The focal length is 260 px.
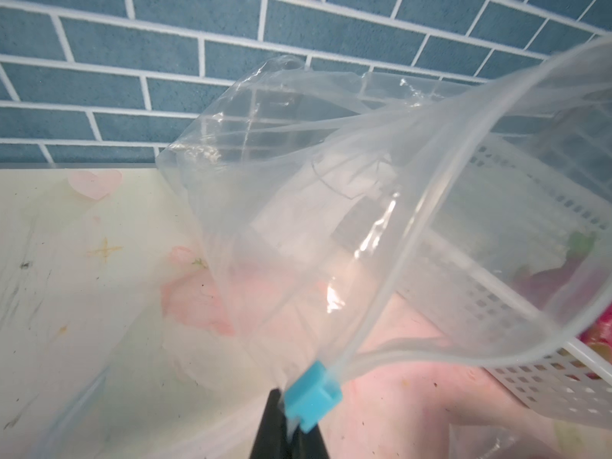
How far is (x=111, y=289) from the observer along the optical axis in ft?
0.694

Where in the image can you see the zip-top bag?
(344, 222)

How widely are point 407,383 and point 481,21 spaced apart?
41.5cm

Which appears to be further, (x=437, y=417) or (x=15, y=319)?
(x=437, y=417)

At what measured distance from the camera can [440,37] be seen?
0.355m

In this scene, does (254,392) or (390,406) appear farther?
(390,406)

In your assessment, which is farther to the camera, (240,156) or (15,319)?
(240,156)

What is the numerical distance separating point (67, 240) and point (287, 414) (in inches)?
10.81

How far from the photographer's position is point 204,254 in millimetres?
258

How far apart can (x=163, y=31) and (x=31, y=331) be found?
0.270 metres

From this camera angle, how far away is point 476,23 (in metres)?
0.359

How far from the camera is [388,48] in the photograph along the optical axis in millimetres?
341

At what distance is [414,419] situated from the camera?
0.221 m

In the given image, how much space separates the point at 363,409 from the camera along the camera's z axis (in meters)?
0.214

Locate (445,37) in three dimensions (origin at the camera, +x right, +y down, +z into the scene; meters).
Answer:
(0.174, -0.227, 0.357)

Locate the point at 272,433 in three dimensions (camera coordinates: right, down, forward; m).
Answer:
(-0.009, 0.052, 0.066)

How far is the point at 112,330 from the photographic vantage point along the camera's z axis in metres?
0.193

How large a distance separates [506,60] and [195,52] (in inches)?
17.14

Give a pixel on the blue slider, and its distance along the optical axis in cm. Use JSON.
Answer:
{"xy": [312, 396], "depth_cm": 7.2}
